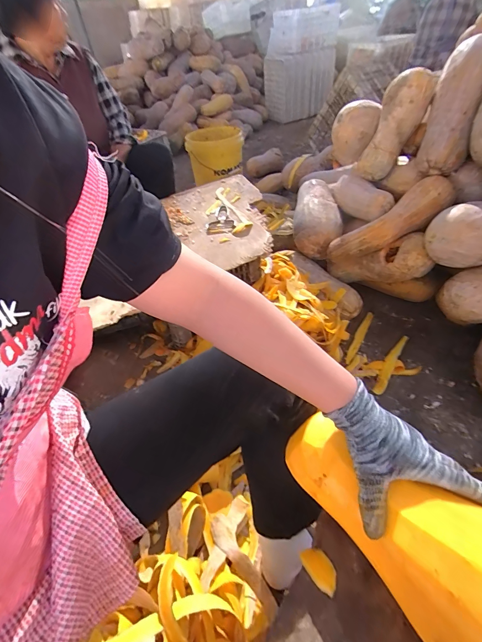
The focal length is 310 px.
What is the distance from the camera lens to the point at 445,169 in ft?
2.862

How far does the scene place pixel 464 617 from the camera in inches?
9.64

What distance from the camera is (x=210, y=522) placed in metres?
0.638

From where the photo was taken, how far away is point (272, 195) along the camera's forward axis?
4.815 ft

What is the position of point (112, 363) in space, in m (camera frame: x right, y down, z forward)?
(-0.421, 0.140, 1.018)

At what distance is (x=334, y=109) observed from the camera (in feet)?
5.829

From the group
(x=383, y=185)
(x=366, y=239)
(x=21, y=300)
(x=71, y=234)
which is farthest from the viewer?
(x=383, y=185)

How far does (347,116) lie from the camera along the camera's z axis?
1.025 m

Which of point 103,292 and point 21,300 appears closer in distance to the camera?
point 21,300

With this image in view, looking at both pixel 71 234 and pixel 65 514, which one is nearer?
pixel 71 234

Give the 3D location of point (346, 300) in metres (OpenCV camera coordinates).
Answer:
(0.333, -0.064, 0.979)

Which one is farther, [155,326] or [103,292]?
[155,326]

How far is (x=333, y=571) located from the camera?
368 millimetres

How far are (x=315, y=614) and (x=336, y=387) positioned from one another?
0.254m

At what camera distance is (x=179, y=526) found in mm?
599

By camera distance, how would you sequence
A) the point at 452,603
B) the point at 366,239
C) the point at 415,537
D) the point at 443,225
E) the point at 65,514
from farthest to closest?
the point at 366,239
the point at 443,225
the point at 65,514
the point at 415,537
the point at 452,603

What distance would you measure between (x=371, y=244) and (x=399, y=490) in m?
0.736

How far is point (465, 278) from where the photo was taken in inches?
31.12

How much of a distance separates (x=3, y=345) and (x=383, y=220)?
3.126ft

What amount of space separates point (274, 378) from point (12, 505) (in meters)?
0.282

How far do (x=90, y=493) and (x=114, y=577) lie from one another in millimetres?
102

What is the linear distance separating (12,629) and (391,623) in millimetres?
383

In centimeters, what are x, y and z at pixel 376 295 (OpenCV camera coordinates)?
(47.2, -9.0, 108.6)
